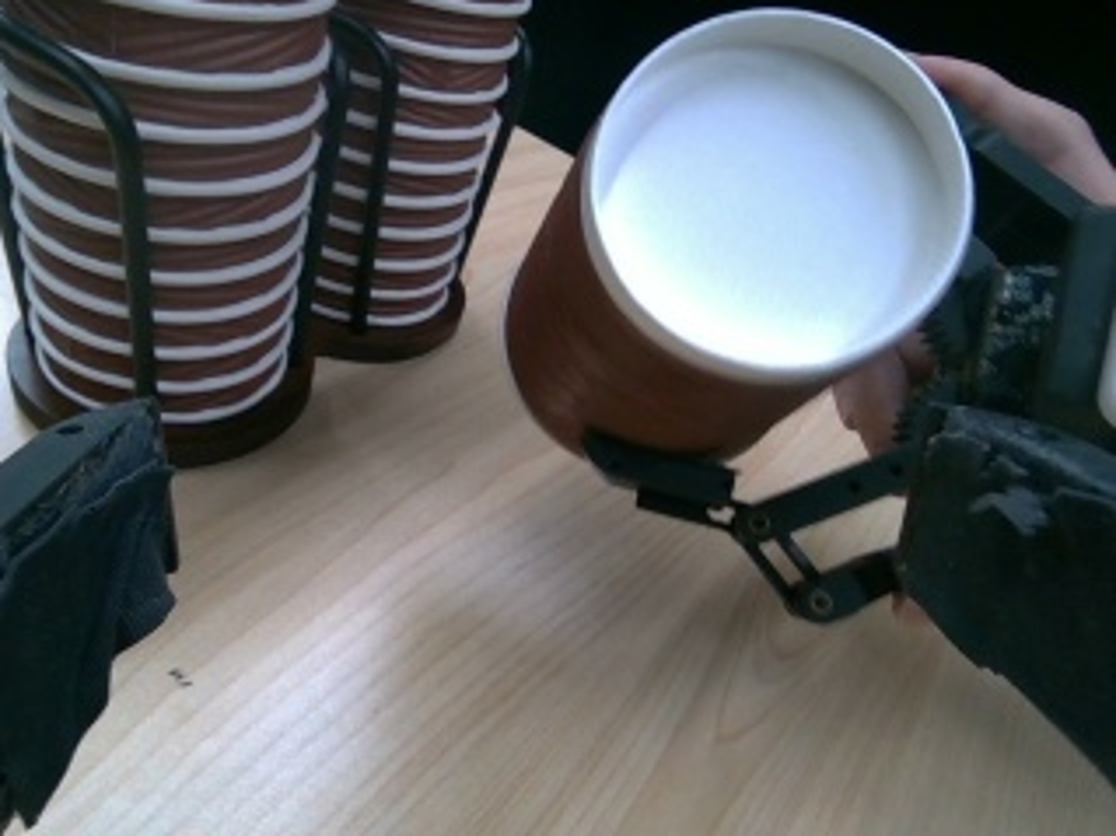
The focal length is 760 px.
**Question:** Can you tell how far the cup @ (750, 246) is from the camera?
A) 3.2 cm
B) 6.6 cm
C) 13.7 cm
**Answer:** C

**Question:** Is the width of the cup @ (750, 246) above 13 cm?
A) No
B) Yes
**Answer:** A

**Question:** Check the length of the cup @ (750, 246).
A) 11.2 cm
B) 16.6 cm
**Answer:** A

